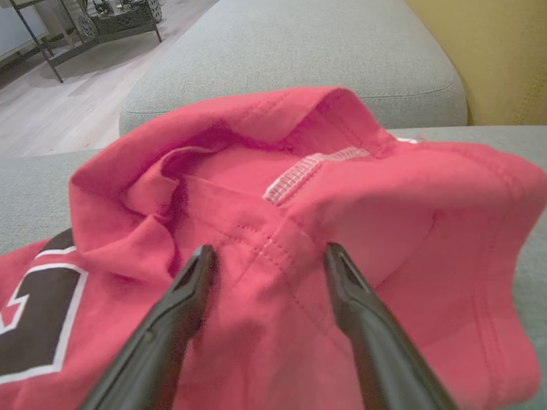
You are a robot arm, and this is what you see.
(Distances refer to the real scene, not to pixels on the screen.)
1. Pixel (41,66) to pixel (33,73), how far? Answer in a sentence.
Measured in 3D, the distance from pixel (41,66) to pixel (33,73) is 0.12 metres.
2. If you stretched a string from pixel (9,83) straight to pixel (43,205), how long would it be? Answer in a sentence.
distance from pixel (9,83) to pixel (43,205) is roughly 2.27 metres
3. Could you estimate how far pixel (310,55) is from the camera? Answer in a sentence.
In camera coordinates, pixel (310,55) has a depth of 0.44 metres.
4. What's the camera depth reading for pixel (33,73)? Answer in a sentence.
In camera coordinates, pixel (33,73) has a depth of 1.78 metres.
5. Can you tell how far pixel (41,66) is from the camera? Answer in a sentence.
Measured from the camera, pixel (41,66) is 1.86 metres away.
